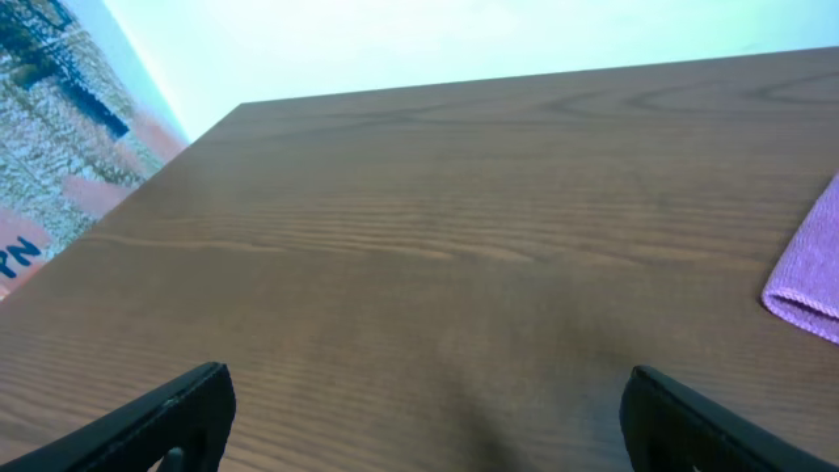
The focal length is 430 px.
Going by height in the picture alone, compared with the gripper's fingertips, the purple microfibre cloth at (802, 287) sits higher.
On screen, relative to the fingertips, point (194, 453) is lower.
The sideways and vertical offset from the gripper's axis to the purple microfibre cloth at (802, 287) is 22.7 cm right and 6.5 cm down.
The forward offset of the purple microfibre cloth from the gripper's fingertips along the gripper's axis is 14.2 cm.
